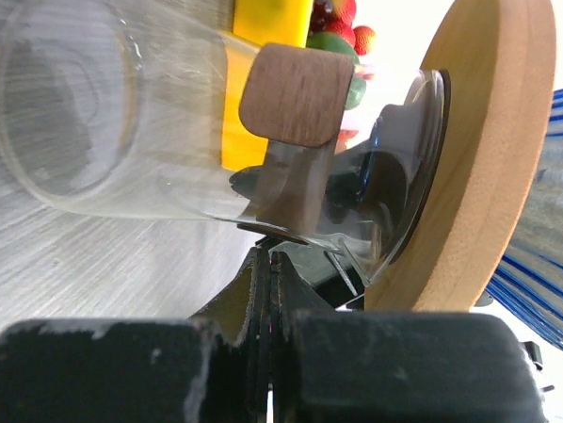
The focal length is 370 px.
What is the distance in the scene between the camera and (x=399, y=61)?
66.3 centimetres

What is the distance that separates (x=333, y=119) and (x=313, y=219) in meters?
0.031

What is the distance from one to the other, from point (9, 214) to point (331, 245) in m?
0.114

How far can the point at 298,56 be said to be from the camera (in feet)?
0.366

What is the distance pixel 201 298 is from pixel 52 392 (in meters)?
0.400

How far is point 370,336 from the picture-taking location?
3.4 centimetres

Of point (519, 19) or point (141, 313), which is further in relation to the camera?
point (141, 313)

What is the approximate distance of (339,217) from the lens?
11.1cm

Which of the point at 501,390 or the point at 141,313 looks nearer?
the point at 501,390

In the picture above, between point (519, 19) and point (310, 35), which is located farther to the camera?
point (310, 35)

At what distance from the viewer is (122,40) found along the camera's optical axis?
6.59 inches

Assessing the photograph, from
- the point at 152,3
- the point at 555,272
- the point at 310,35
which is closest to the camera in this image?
the point at 555,272

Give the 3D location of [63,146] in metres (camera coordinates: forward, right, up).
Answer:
(0.147, -0.088, 0.026)

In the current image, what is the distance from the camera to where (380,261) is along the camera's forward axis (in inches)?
4.20

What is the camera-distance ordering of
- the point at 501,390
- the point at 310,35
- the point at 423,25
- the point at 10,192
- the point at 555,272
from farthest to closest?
the point at 423,25 → the point at 310,35 → the point at 10,192 → the point at 555,272 → the point at 501,390

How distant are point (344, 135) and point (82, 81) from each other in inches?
4.47

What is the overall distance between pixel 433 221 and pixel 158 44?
177 mm

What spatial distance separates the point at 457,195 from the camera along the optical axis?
0.079 meters

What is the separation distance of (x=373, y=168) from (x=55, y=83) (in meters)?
0.120

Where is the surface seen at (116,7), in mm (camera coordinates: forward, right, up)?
(158, -72, 89)

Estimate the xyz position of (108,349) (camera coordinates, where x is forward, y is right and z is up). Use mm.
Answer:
(32, -15, -12)

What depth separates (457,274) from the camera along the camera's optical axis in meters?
0.079

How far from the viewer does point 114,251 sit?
0.674 ft
